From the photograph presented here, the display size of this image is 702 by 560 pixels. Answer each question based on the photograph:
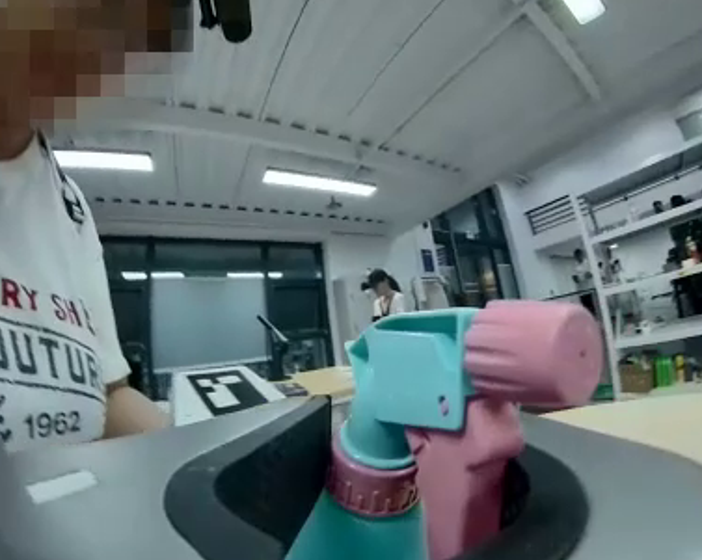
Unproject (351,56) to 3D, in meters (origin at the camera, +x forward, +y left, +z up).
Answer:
(1.669, 0.025, 1.593)

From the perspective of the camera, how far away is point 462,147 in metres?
2.882

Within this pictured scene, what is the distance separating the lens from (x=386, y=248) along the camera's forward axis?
16.590ft

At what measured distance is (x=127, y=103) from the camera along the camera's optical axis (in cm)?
167.8

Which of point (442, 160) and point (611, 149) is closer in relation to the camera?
point (442, 160)

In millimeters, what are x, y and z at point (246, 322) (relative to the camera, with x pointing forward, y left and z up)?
(4089, 1550, -644)

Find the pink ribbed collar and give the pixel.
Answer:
[380, 488]

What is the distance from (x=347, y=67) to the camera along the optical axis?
5.792 feet

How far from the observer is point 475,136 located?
2675 mm

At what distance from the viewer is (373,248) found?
493.7cm

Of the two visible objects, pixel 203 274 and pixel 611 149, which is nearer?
pixel 203 274

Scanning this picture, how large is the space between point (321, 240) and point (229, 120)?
276.8 centimetres

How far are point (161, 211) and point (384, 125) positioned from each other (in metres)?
3.128

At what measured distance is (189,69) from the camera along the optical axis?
5.139 feet

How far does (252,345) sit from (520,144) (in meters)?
4.457

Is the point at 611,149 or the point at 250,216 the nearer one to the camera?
the point at 250,216

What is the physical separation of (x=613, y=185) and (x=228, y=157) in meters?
3.619

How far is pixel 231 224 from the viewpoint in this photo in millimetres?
3893
